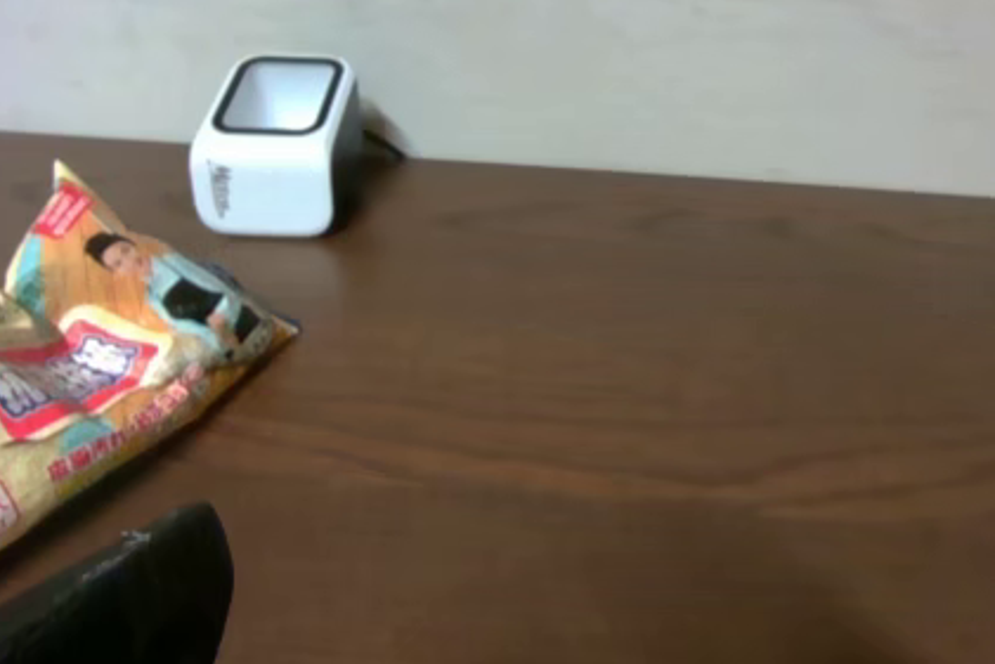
With the snack bag seen at 27,381 as the destination, does the small white box seen at 272,161 travel closer to the camera or farther from the camera?
=> closer
Is the robot hand farther right than the small white box seen at 272,161?
=> Yep.
Going by the photo, to move the snack bag seen at 27,381 to where the small white box seen at 272,161 is, would you go right or left?
=> right
